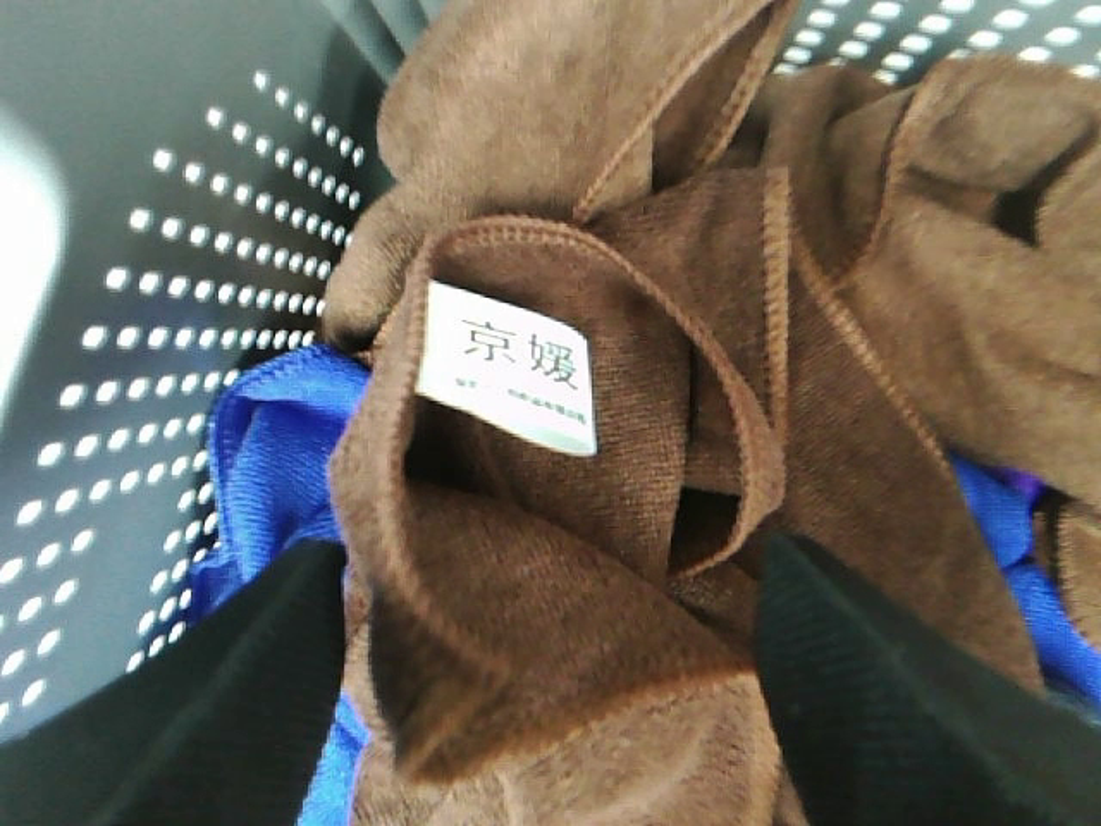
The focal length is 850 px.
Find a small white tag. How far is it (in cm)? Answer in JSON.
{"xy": [503, 362], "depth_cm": 14.1}
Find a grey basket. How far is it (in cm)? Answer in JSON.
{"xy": [190, 159], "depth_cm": 14.5}
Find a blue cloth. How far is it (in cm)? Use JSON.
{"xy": [277, 425], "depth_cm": 19.7}
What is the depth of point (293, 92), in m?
0.17
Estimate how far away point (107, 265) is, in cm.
13.4
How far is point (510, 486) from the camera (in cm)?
15.0
